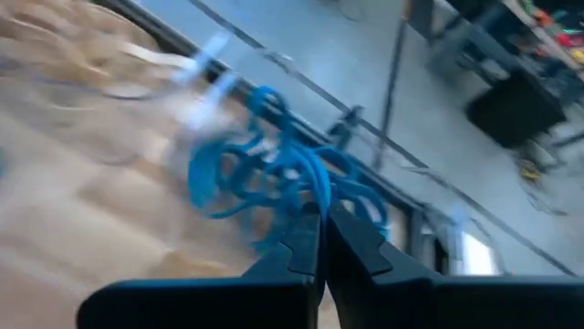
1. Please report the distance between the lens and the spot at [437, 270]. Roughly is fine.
37 centimeters
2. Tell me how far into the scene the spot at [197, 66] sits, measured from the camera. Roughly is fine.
31 centimeters
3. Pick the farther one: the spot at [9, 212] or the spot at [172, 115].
the spot at [172, 115]
